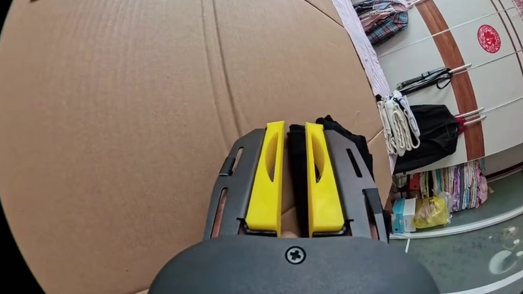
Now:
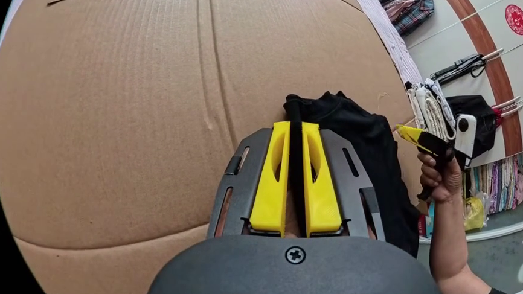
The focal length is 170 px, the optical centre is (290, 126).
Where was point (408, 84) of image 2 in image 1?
[378, 97]
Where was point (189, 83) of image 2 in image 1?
[187, 108]
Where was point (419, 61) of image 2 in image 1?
[387, 71]
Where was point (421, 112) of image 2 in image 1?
[389, 123]
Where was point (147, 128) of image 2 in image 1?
[145, 163]
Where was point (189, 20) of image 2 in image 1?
[183, 30]
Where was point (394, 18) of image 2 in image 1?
[367, 28]
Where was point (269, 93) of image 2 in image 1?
[265, 117]
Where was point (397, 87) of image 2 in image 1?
[369, 101]
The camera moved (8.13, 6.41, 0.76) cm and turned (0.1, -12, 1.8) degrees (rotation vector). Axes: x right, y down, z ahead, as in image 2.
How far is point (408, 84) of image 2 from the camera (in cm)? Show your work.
Same point in image 1: (378, 97)
Lens distortion: too large to triangulate
Depth ≈ 141.5 cm
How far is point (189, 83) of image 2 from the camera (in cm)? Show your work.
Same point in image 1: (187, 108)
Lens distortion: too large to triangulate
Depth ≈ 32.3 cm
